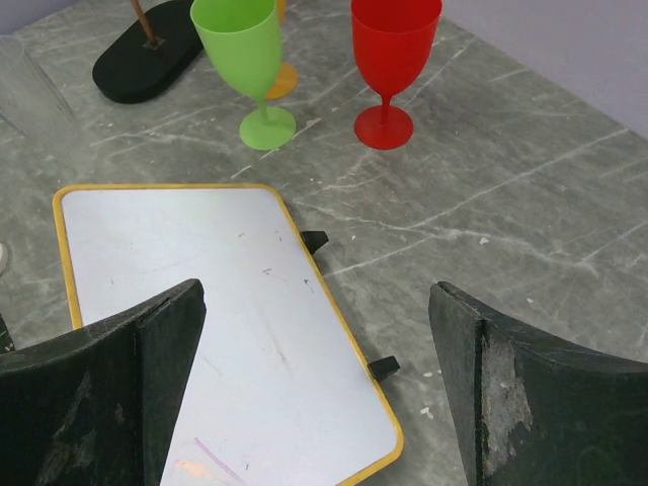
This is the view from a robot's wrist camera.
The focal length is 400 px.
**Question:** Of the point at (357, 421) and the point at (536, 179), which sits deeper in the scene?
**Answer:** The point at (536, 179) is more distant.

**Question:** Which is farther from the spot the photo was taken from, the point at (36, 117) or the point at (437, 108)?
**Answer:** The point at (437, 108), by depth.

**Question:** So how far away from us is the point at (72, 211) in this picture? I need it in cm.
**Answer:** 31.7 cm from the camera.

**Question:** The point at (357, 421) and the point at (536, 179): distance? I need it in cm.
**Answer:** Somewhere around 34.0 cm.

